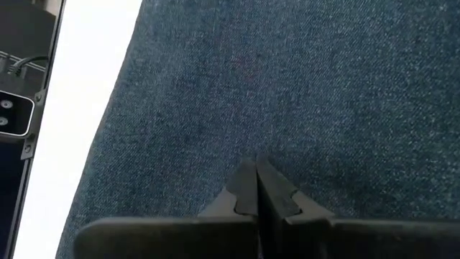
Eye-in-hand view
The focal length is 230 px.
Does the ray from the fingers go within 0.02 m of the denim seen at [310, 82]? no
Tool tip moves 0.03 m along its heading. Still short of the denim seen at [310, 82] afterwards? no
